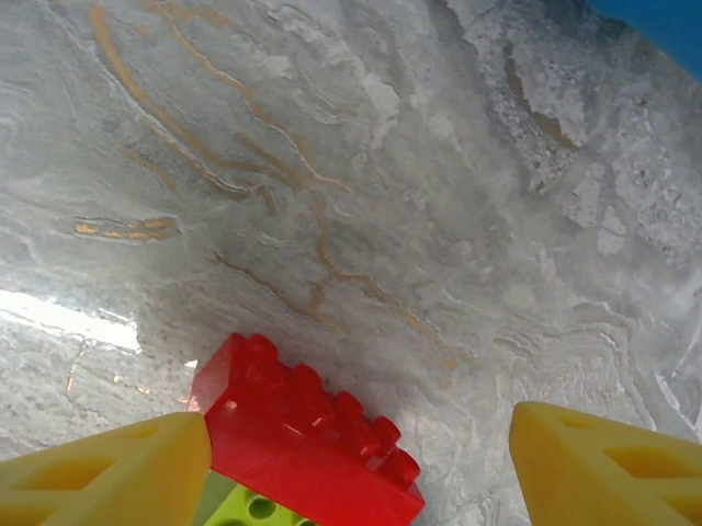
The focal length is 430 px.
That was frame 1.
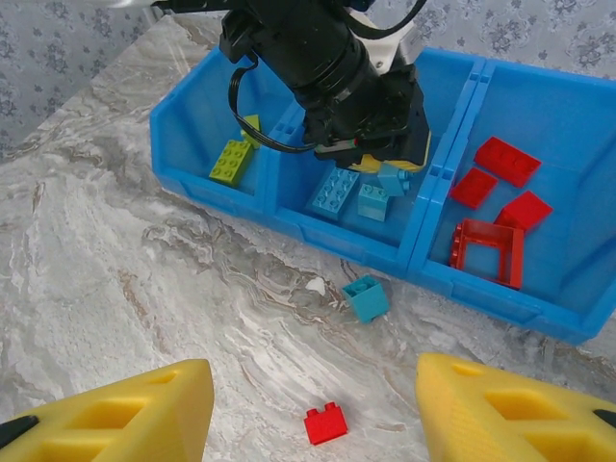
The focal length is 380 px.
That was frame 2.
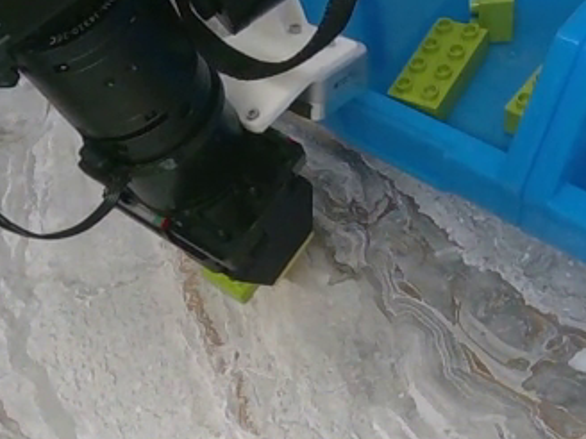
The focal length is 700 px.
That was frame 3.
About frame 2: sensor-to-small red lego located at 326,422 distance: 299mm
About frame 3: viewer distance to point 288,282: 383mm
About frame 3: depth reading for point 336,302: 369mm
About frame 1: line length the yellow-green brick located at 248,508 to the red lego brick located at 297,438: 32mm
